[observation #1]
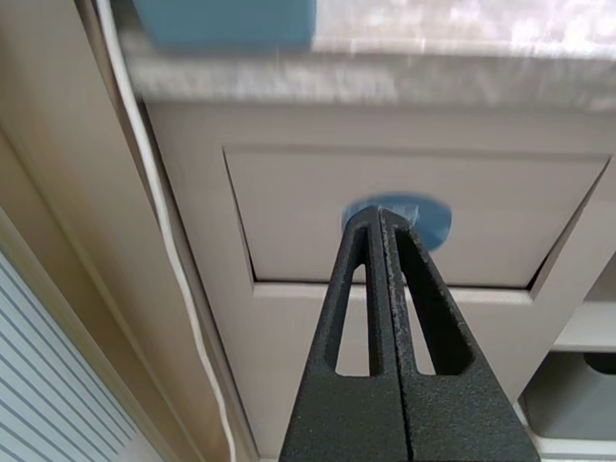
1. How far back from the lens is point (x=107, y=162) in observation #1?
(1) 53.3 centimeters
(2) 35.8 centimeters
(2) 35.8 centimeters
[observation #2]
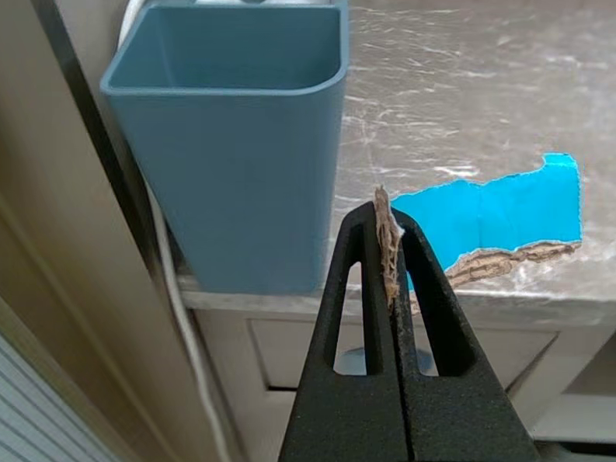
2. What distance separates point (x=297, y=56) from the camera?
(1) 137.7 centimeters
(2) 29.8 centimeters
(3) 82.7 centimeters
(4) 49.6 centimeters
(2) 29.8 centimeters
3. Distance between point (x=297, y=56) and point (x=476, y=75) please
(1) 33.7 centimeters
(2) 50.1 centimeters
(1) 33.7 centimeters
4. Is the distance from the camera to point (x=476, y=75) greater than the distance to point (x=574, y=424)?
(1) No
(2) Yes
(1) No
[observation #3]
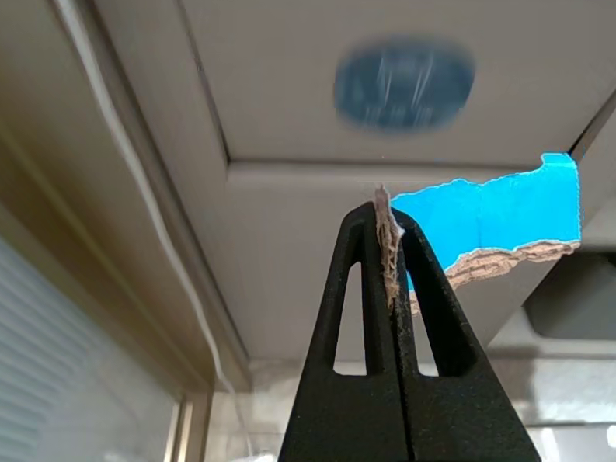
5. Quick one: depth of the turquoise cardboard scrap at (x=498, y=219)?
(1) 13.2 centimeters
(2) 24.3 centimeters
(1) 13.2 centimeters
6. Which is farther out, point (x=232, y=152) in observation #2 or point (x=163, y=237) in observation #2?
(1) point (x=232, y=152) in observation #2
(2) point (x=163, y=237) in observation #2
(2) point (x=163, y=237) in observation #2
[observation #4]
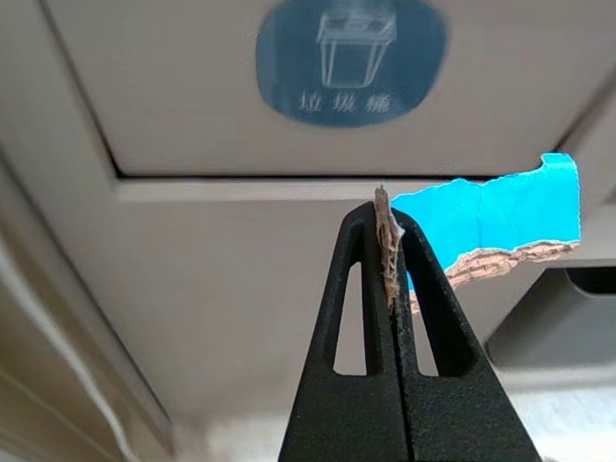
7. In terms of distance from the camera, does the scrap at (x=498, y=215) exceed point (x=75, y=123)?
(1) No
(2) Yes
(1) No
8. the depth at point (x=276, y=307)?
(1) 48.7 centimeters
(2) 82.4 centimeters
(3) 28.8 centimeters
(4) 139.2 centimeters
(1) 48.7 centimeters
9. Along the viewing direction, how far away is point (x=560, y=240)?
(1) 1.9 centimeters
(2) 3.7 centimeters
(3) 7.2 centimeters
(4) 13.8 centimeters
(4) 13.8 centimeters
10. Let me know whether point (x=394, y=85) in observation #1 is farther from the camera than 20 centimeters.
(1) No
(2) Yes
(2) Yes
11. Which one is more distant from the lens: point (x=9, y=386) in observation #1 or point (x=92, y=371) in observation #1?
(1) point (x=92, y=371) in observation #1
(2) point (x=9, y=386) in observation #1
(1) point (x=92, y=371) in observation #1
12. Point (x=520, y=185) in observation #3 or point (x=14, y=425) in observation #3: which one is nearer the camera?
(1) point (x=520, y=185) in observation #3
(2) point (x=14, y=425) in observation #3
(1) point (x=520, y=185) in observation #3
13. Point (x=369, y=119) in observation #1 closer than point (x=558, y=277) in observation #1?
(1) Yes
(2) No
(1) Yes
